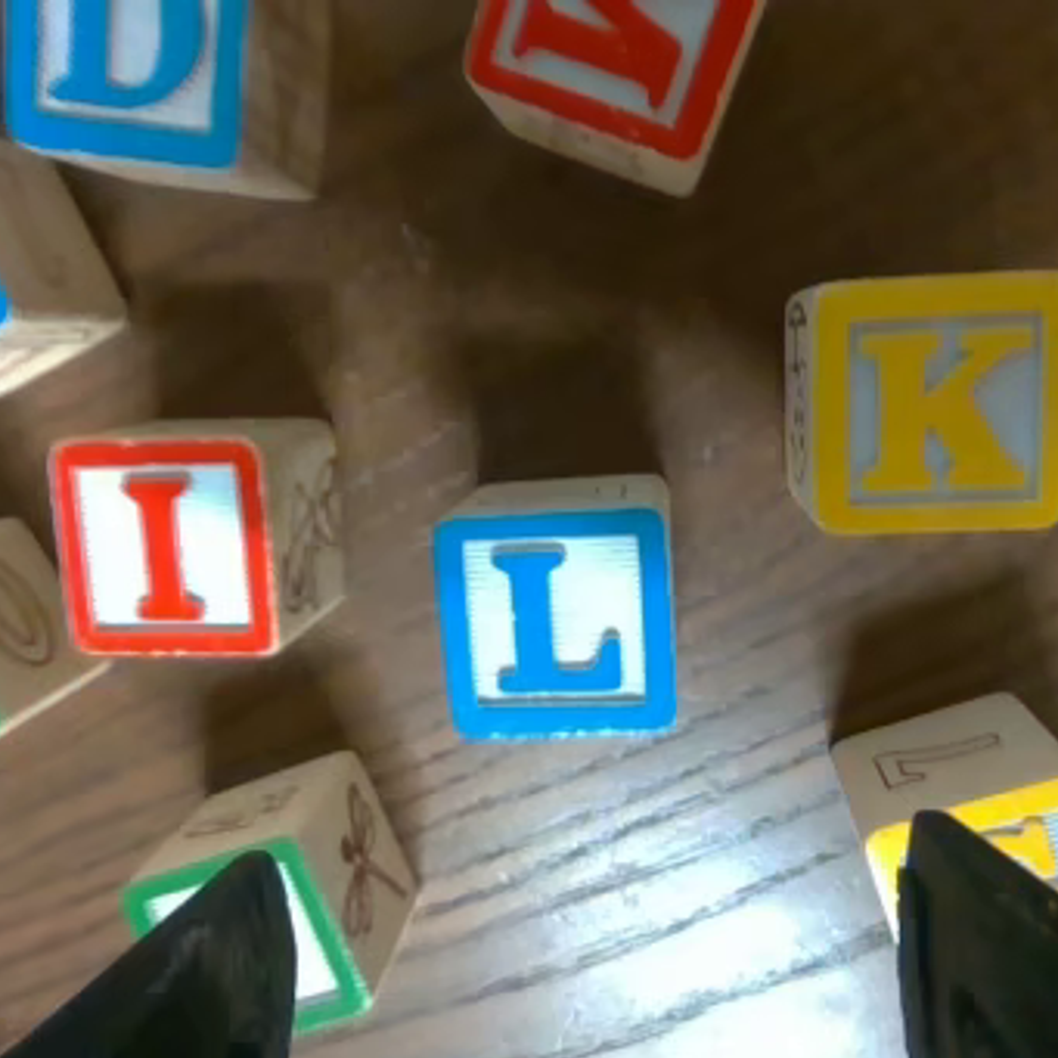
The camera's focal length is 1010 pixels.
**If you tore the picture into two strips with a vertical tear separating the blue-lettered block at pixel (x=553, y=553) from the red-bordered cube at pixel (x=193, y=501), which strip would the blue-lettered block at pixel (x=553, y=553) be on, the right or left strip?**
right

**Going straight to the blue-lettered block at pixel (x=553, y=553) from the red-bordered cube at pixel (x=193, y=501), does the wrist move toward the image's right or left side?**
right

